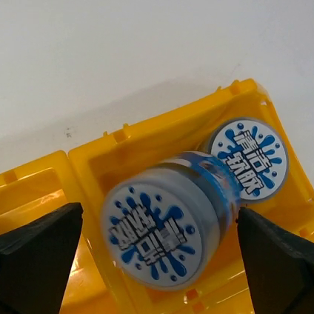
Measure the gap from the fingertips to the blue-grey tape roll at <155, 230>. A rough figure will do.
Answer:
1 centimetre
